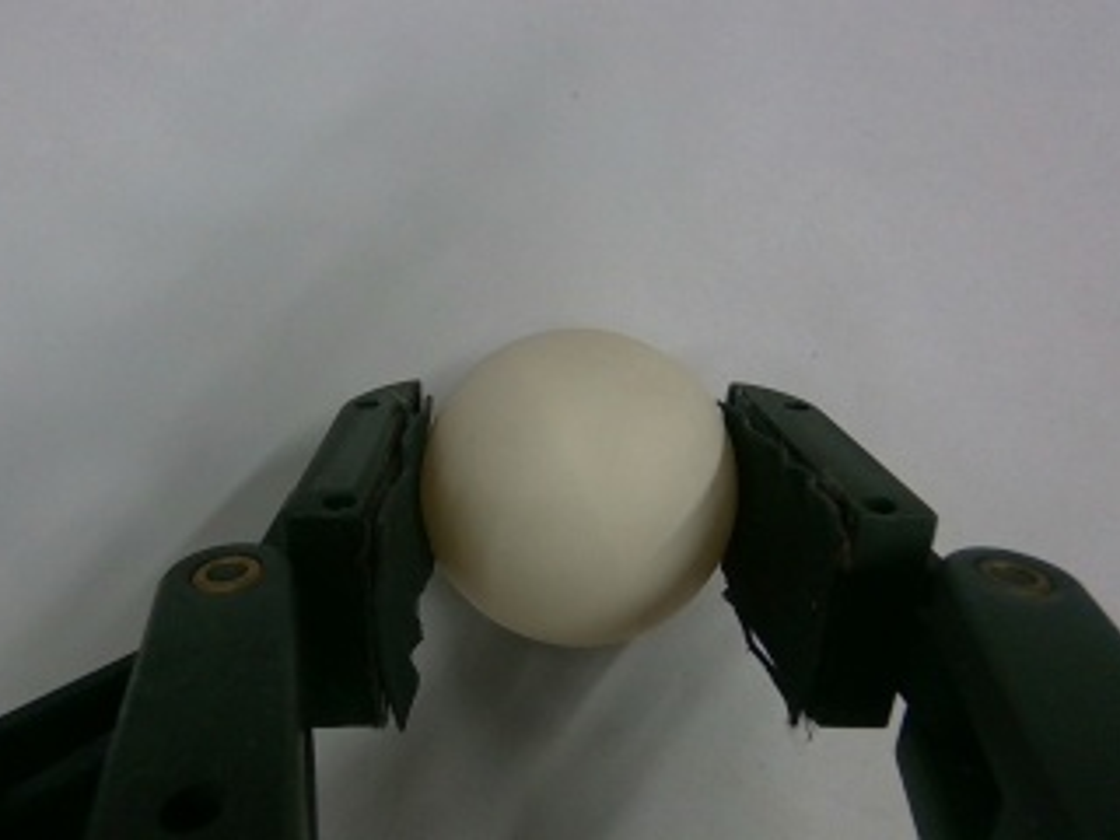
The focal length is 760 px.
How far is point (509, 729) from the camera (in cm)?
11.2
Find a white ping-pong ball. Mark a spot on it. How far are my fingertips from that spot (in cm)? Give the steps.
Where the fingertips would meet: pixel (569, 471), depth ≈ 11.4 cm
White ping-pong ball: pixel (579, 463), depth ≈ 7.3 cm
Forward = object depth − fingertip depth = 7.3 − 11.4 = -4.1 cm
Right of the fingertips ≈ -0.2 cm
Down from the fingertips ≈ -0.3 cm
Total distance = √(forward² + right² + down²) = √((-4.1)² + (-0.2)² + (-0.3)²) = 4.1 cm
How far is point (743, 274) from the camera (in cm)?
13.2
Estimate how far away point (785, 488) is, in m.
0.08
